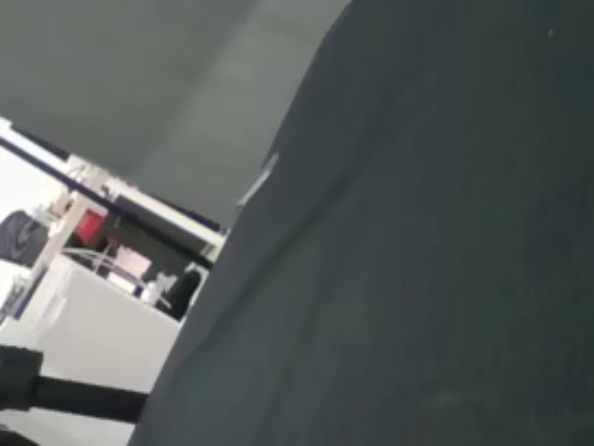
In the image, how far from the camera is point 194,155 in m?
2.286

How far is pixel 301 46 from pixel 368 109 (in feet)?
4.759

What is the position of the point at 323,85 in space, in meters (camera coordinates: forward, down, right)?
(0.788, -0.081, 0.015)

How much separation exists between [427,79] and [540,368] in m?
0.276

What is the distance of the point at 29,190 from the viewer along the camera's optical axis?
21.782 ft

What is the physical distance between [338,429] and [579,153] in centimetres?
10.3

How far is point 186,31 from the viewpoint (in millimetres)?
2024

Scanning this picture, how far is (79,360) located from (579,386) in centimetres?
236.1

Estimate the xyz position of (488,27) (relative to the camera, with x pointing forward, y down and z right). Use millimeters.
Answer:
(480, -69, 68)

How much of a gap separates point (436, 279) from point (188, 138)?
6.242 ft

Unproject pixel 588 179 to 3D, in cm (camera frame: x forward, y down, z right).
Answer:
(30.2, -1.0, 6.5)

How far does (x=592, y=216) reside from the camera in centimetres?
28.6

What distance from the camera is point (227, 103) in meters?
2.164

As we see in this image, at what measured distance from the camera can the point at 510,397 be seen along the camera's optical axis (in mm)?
270

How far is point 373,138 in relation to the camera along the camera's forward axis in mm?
555

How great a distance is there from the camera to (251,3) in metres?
1.963

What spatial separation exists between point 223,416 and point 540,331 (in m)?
0.255

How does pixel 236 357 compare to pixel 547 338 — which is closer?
pixel 547 338

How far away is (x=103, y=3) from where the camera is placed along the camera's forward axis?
1980 millimetres
